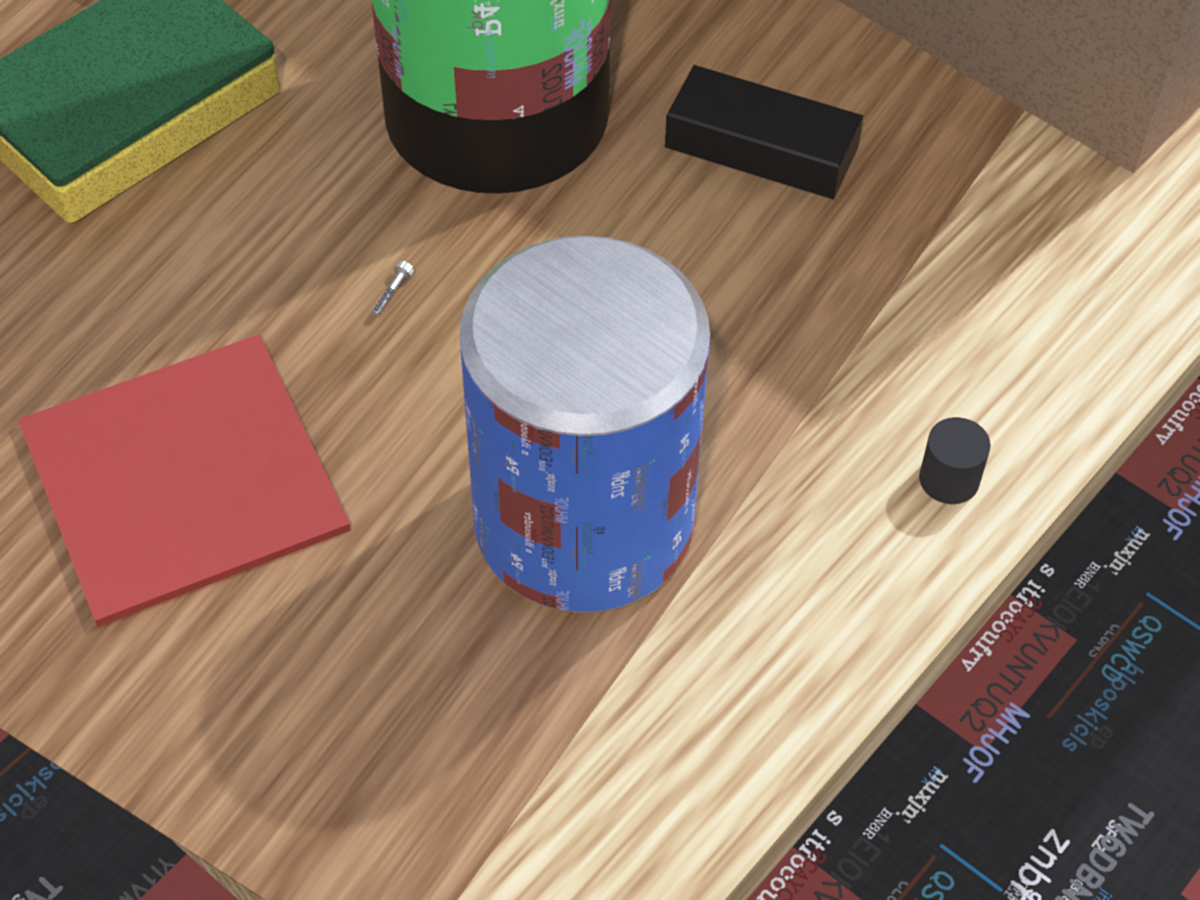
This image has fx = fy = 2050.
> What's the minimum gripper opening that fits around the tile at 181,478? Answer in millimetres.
about 88 mm
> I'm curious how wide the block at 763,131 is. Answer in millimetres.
about 34 mm
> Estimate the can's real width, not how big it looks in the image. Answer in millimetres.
about 71 mm
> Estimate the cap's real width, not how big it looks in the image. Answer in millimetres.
about 20 mm
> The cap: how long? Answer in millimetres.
about 29 mm
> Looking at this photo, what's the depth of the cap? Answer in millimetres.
about 683 mm
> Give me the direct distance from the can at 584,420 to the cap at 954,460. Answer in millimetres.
about 158 mm
